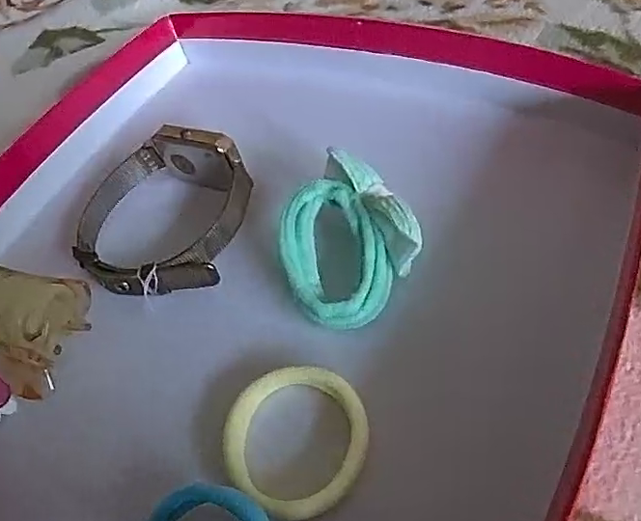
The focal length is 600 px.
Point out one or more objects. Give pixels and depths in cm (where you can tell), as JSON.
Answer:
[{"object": "green hair tie", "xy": [343, 247]}, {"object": "yellow hair tie", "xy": [296, 441]}, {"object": "red-rimmed box", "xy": [10, 160], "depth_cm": 20.7}, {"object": "watch", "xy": [169, 212], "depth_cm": 20.3}]

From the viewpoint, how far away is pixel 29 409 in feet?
0.521

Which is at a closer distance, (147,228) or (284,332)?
(284,332)

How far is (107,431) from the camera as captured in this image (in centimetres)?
15.0

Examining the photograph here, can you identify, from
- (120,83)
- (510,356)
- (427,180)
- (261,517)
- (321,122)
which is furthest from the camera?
(120,83)

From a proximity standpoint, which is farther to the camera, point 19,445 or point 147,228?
point 147,228

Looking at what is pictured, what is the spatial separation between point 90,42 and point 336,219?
0.274m

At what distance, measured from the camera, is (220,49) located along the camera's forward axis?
0.261 metres

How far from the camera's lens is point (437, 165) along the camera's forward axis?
0.195 meters

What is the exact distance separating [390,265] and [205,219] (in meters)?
0.069

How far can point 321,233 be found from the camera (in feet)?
0.566

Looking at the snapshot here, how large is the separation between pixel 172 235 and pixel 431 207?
85 mm

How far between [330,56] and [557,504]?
192mm

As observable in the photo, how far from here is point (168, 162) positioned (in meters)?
0.210

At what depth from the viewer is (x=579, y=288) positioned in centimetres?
15.1

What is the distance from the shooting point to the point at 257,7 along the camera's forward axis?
318 mm

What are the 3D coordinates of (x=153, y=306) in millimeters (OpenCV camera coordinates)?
(-50, 13, 176)

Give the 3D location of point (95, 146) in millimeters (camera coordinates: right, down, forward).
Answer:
(-94, -53, 241)
